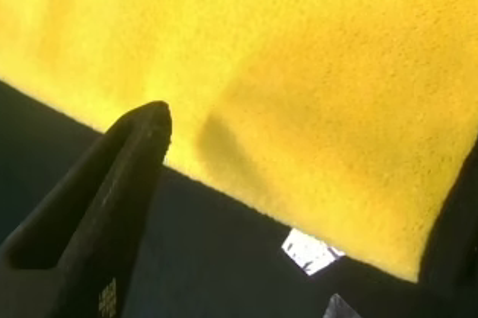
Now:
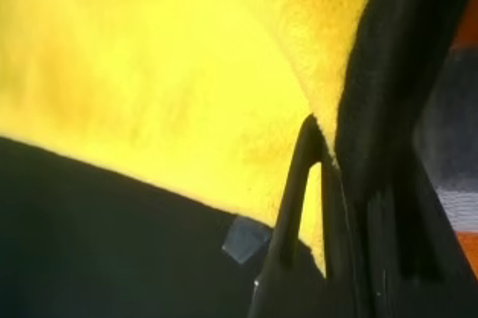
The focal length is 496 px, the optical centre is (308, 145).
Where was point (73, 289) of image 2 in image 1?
hidden
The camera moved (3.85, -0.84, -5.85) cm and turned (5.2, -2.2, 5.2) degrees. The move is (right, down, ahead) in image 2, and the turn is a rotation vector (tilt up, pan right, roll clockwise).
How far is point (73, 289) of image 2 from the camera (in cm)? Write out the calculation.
Match in image 1: hidden, so can't triangulate
Depth by eye ≈ 31.8 cm
